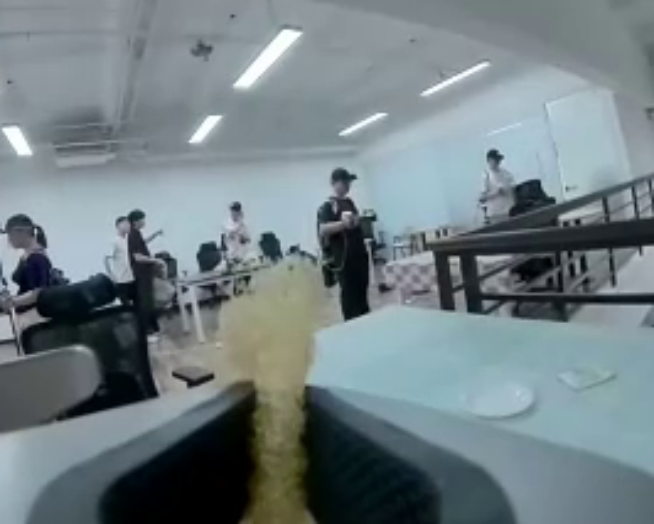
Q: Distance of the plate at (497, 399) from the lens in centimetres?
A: 74
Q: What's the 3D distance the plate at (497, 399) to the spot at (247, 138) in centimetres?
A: 528
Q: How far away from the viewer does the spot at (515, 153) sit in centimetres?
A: 504
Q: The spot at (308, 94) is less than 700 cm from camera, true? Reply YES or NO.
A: YES
